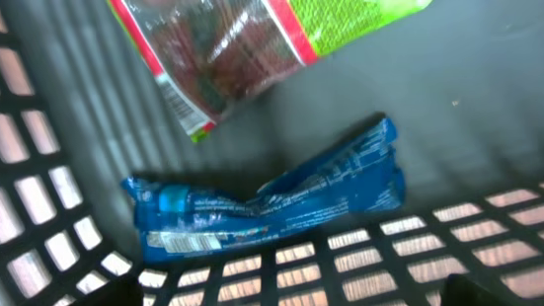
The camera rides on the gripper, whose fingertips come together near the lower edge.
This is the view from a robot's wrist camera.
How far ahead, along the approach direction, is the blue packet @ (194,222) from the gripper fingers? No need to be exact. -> 0.09m forward.
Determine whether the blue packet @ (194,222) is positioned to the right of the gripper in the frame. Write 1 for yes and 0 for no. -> 0
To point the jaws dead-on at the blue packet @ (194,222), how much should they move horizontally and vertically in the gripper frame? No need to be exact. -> 0.05m left / 0.04m down.
